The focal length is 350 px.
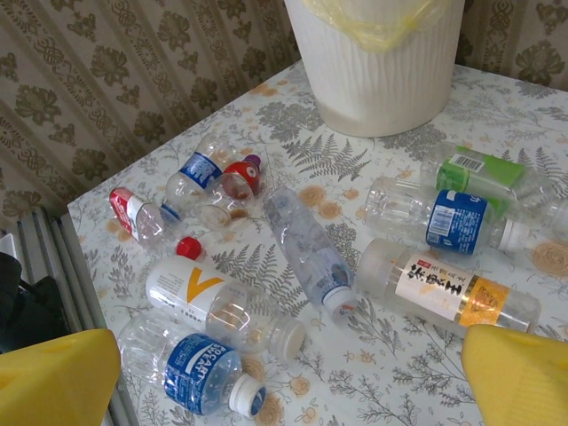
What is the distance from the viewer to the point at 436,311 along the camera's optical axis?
305mm

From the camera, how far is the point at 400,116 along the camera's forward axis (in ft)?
1.662

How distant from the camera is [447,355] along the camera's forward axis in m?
0.318

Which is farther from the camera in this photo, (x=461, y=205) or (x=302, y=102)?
(x=302, y=102)

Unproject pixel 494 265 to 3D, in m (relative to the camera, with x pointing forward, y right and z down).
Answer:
(0.362, 0.219, 0.056)

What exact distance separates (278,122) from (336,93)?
0.535 ft

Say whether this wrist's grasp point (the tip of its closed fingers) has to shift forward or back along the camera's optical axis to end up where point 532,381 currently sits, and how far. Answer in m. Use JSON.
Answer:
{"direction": "back", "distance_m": 0.025}

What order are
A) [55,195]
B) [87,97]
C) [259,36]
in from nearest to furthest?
[87,97] → [55,195] → [259,36]

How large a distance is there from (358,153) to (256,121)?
9.24 inches

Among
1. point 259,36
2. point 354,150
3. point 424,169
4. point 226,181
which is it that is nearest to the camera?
point 424,169

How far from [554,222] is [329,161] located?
0.960ft

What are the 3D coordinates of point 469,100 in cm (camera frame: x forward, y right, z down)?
(54.5, 28.9, -17.8)

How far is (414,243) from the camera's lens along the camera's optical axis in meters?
0.406

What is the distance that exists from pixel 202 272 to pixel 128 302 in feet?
0.517

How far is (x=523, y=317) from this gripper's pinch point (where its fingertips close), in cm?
26.2

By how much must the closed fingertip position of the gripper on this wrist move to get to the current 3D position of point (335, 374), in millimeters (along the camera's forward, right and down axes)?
(241, 47, 121)

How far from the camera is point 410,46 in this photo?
1.376 feet

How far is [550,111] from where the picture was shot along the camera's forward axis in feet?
1.588

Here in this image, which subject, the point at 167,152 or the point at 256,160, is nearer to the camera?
the point at 256,160

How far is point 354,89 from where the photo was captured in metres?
0.481

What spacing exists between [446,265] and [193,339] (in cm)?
24.9

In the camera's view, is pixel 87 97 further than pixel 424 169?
Yes

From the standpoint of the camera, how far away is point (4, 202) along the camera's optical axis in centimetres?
63.4

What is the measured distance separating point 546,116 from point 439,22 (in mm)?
214

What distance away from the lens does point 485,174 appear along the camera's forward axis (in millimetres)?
371

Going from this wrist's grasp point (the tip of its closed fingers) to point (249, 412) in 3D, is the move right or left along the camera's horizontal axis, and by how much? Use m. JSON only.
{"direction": "left", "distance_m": 0.033}

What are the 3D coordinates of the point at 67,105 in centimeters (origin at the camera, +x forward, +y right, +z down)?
(62.2, -39.7, -19.5)
